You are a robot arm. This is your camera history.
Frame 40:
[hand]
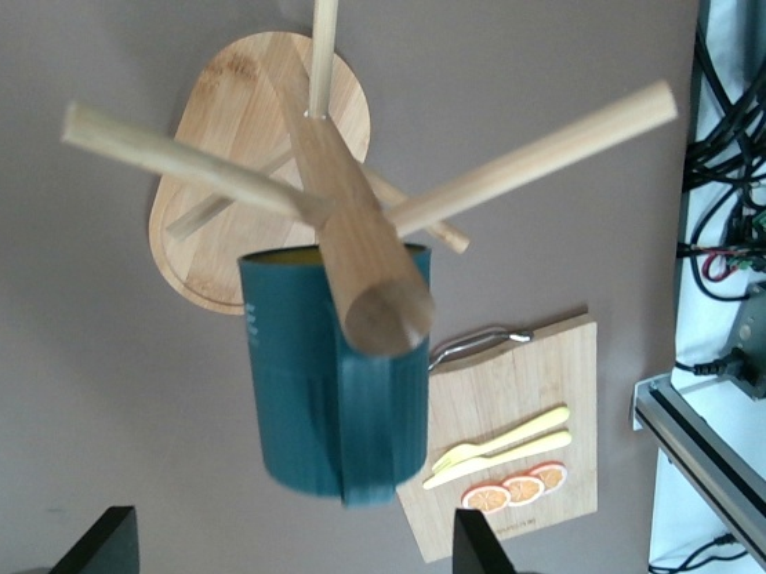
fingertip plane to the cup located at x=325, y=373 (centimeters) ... 3
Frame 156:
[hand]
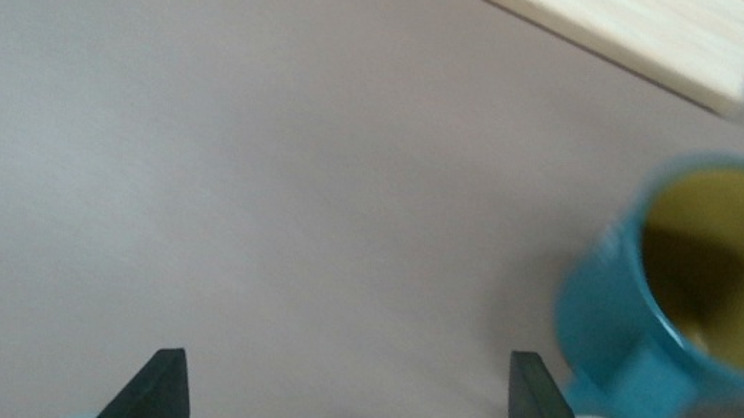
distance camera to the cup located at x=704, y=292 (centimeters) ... 26
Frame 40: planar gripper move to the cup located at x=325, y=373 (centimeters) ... 1 right, then 5 up
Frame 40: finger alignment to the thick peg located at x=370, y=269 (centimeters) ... 2 right, then 8 up
